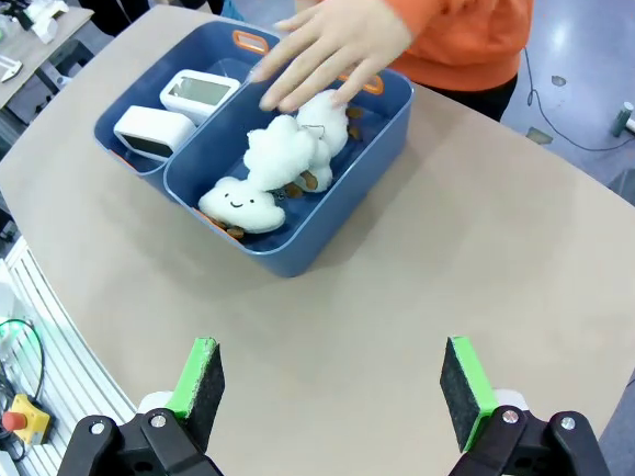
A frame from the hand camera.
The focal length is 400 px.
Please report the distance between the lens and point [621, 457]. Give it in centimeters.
90.1cm
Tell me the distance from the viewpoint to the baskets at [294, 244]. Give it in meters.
0.393m
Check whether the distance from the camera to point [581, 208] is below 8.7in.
no
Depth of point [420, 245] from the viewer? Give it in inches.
17.9in
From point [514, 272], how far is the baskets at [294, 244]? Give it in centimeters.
25.4cm
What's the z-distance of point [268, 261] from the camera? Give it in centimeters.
39.8cm
